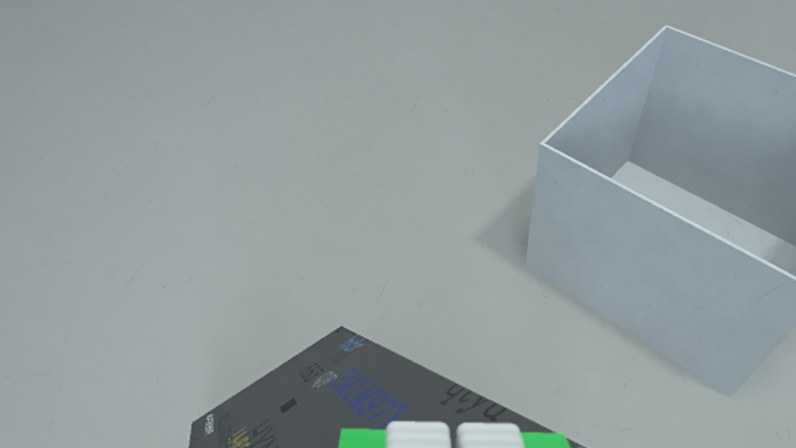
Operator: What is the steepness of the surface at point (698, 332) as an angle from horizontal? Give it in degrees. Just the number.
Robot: 90
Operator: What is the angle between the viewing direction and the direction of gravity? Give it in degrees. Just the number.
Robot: 38
